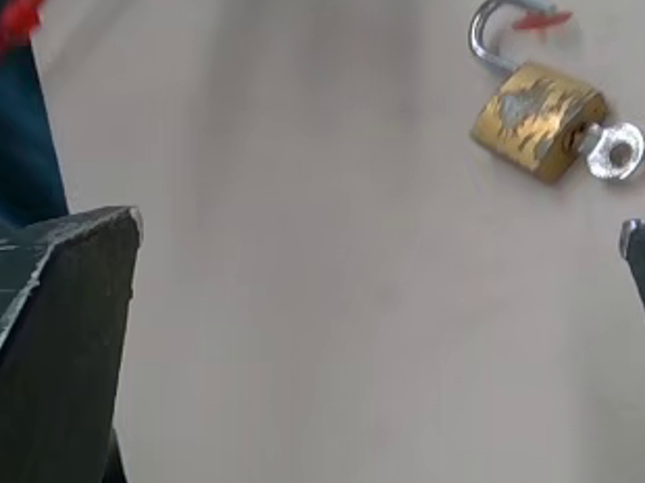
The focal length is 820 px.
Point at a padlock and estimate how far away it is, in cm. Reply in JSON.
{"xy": [542, 121], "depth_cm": 19.0}
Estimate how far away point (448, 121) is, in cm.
22.8
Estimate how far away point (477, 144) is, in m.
0.211
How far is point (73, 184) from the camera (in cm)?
35.1
